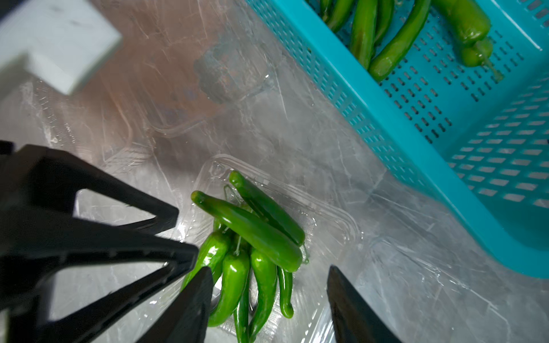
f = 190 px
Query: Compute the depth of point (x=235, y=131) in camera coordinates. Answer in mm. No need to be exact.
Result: 210 mm
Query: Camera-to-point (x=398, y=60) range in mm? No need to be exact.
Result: 180 mm
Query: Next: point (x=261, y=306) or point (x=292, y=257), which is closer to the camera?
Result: Point (x=292, y=257)
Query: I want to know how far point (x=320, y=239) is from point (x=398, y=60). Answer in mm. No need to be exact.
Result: 178 mm
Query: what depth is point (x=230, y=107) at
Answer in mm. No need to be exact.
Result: 212 mm
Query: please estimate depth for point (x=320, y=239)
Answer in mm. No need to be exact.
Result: 200 mm
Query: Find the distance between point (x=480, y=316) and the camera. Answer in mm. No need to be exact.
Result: 190 mm
